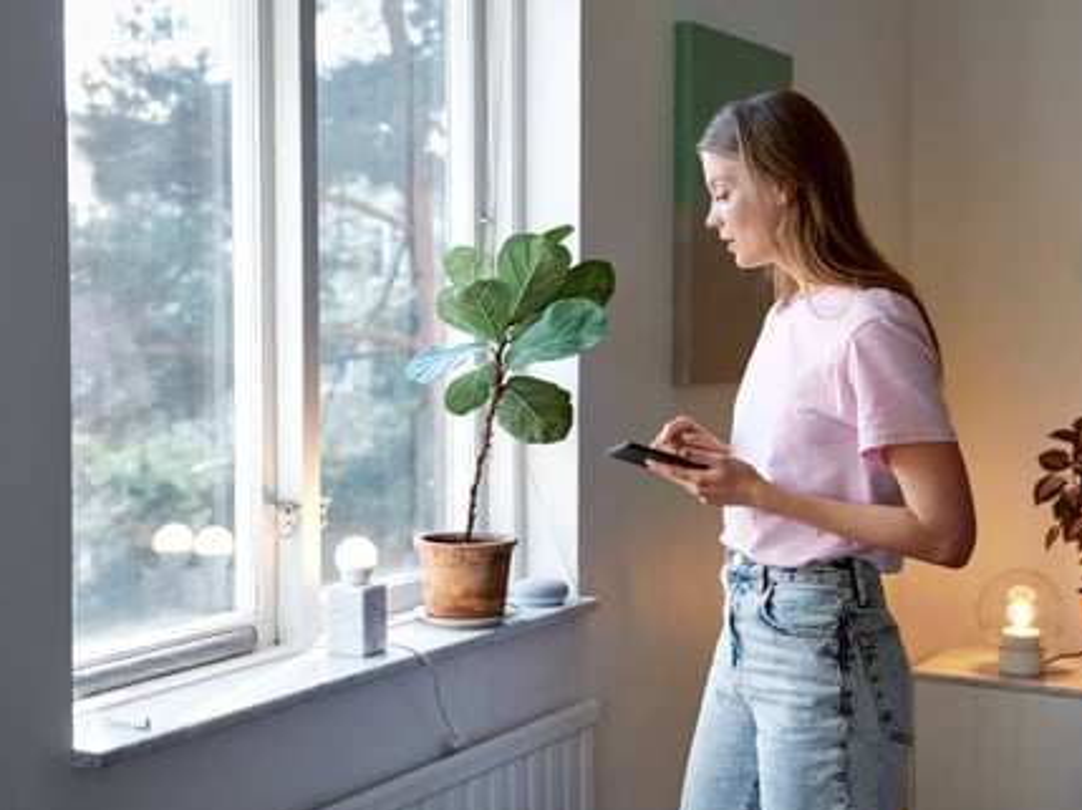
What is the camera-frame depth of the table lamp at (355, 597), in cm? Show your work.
Opposite edges: (358, 535), (357, 658)
Actual size across the line of sight: about 17.1 cm
Size in the image = sqrt((358 - 357)^2 + (658 - 535)^2) = 123 px
Focal length: about 1650 px
Depth = focal length * actual size / size in the image = 1650 * 17.1 / 123 = 229.4 cm
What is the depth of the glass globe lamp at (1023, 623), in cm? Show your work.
Opposite edges: (1018, 568), (1018, 678)
Actual size across the line of sight: about 23.4 cm
Size in the image = 678 - 568 = 110 px
Depth = focal length * actual size / size in the image = 1650 * 23.4 / 110 = 351.0 cm
